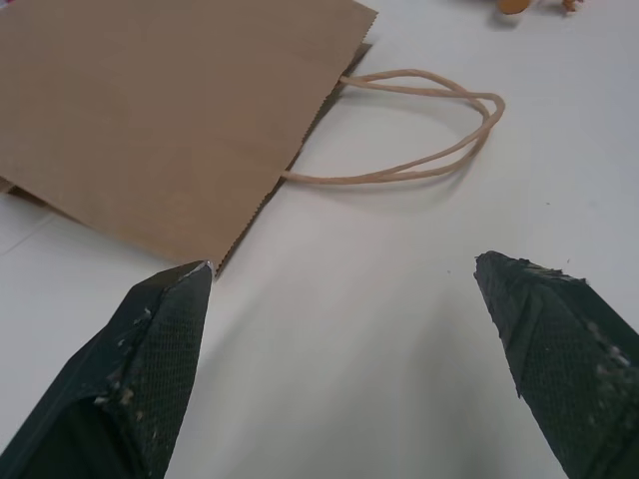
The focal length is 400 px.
Camera-to-pixel (405, 227) range? (Unit: millimeters) A rough figure will do.
169
Could you work out the distance between pixel (404, 242) and pixel (483, 118)? (Unit: millimeters) A rough figure will do.
90
Camera distance of pixel (469, 207)? (Unit: millimeters) A rough figure will do.
170
What distance is pixel (440, 166) from the camera at? (Unit: millimeters) A rough figure will do.
187
Next: pixel (483, 118) or pixel (404, 242), which is closer to the camera?
pixel (404, 242)
From the camera, how far is pixel (242, 192)? (Unit: millimeters) A rough figure will do.
183
